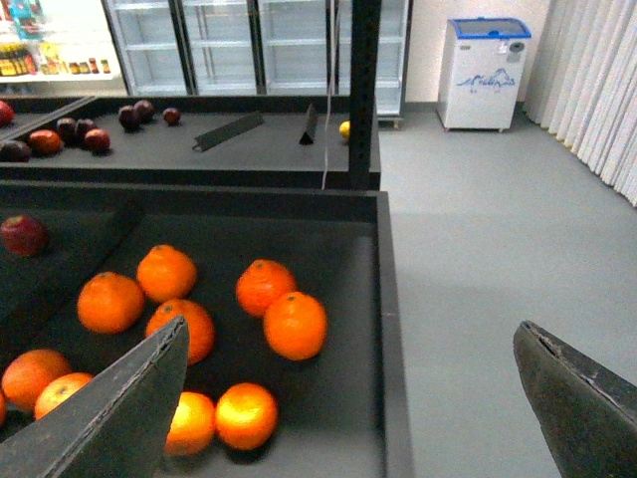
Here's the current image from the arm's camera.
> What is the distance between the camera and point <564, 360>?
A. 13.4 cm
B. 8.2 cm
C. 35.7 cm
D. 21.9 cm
B.
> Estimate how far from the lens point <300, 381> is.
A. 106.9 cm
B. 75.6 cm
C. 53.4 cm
C.
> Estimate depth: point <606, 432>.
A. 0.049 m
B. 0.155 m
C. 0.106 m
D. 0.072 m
D.
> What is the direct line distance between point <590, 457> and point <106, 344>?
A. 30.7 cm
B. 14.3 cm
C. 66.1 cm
C.
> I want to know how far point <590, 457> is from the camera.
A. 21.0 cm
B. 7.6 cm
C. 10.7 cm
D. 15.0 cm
B.
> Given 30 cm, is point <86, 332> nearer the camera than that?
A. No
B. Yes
A.
